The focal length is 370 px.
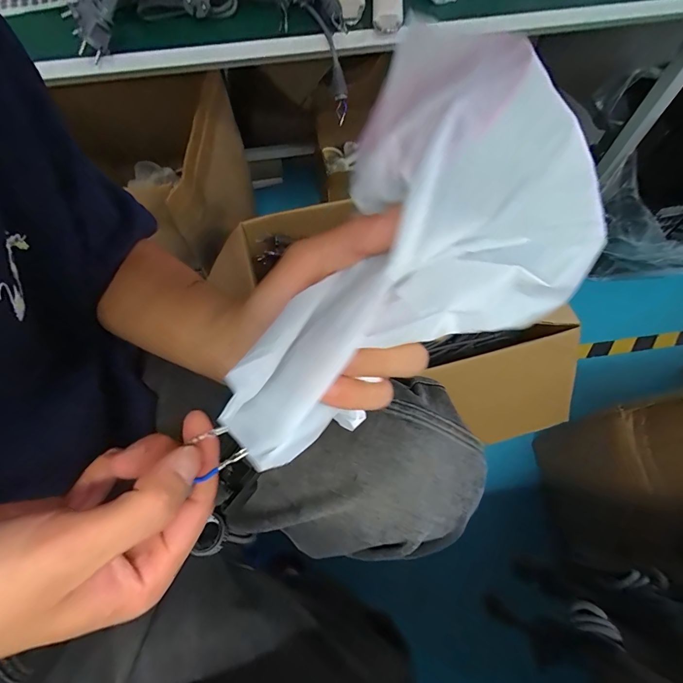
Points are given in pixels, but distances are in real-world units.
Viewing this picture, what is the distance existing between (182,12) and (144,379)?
50.8 cm

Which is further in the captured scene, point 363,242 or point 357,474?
point 357,474

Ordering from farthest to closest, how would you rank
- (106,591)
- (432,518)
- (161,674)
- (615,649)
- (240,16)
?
(240,16) > (161,674) > (615,649) > (432,518) > (106,591)

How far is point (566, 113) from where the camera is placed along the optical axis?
136 millimetres

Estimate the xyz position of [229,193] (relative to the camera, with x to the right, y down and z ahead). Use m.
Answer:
(-0.268, -0.353, 0.892)

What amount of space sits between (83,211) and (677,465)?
85.3 centimetres

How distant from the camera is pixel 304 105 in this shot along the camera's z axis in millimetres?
1112

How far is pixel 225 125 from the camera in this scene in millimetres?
879

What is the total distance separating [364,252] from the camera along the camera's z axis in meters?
0.163

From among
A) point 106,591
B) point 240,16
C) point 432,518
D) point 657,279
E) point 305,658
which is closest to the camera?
point 106,591

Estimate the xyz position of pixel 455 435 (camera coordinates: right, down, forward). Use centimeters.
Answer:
(7.9, 6.5, 26.0)

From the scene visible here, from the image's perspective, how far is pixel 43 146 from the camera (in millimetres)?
240

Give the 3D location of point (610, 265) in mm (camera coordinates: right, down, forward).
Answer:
(829, -232, 1152)

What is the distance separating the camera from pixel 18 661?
0.300 meters

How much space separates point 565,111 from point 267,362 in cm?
14.8

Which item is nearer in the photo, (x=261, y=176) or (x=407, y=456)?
(x=407, y=456)

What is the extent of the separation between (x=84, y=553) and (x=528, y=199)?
0.211 m

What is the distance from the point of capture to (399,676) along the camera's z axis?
0.403 meters

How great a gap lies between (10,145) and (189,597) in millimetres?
410

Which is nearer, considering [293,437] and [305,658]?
[293,437]

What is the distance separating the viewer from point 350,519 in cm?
25.7

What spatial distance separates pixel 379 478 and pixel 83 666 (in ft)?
1.064

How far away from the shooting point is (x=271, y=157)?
1307 mm
